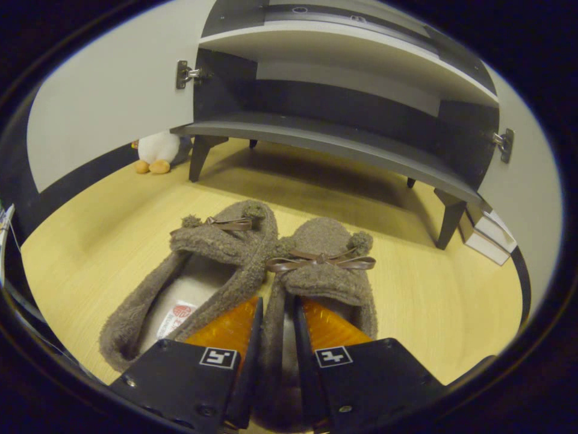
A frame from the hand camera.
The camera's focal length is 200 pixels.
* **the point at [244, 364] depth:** 5.8cm.
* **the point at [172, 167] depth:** 35.8cm.
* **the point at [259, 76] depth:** 36.7cm.
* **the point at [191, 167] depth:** 30.3cm.
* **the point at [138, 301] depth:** 10.3cm.
